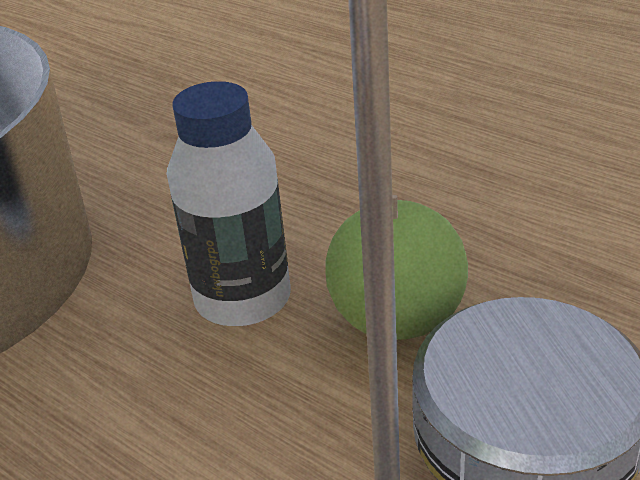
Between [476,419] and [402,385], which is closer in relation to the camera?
[476,419]

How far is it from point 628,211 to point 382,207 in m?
0.261

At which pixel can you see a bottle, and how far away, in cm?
(227, 207), 36.2 cm

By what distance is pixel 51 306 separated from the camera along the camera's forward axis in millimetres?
414

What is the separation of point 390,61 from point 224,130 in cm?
26.6

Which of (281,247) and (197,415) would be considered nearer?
(197,415)

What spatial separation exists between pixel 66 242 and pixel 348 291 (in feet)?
0.463

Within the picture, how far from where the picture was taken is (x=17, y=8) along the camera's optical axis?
2.319ft

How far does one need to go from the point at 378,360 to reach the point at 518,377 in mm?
83

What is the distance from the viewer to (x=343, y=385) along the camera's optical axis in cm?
37.0

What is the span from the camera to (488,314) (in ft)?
1.135

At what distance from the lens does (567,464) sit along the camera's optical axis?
0.291 m

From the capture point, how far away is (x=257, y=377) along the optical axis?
37.7 cm

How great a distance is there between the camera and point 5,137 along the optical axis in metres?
0.361

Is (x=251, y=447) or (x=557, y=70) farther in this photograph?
(x=557, y=70)

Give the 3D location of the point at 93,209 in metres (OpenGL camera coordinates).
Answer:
(-0.121, 0.016, -0.482)

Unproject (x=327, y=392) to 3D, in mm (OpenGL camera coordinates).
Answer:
(3, -62, -367)

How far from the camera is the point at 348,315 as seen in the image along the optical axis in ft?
1.217
